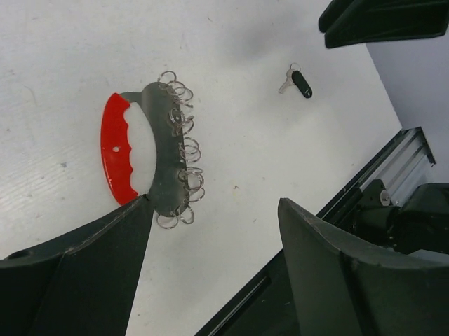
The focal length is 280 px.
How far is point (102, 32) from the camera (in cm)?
28.9
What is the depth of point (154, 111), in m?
0.305
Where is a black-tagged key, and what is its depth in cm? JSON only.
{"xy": [298, 78], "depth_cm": 42.2}
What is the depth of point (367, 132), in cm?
50.0
